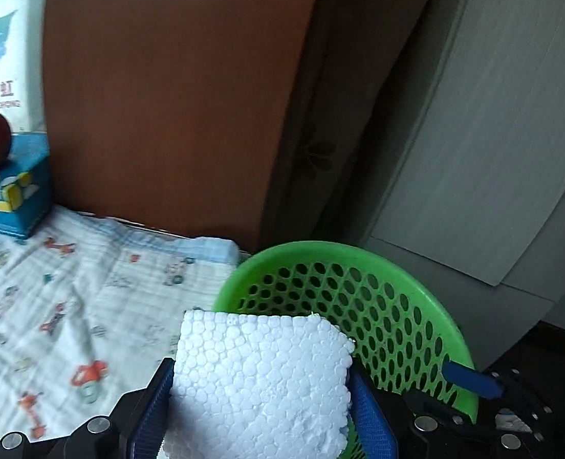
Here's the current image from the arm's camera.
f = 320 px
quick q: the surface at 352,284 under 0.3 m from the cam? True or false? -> false
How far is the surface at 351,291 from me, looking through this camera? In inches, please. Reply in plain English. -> The estimated depth of the surface at 351,291 from the camera is 15.0 in.
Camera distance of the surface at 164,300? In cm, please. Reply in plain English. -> The z-distance from the camera to the surface at 164,300 is 29.7 cm.
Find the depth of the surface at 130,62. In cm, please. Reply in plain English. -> The distance from the camera to the surface at 130,62 is 26.2 cm.
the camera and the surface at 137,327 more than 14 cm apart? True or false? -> true
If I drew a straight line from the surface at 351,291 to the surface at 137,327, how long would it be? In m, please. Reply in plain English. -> In the real scene, the surface at 351,291 and the surface at 137,327 are separated by 0.253 m, point to point.
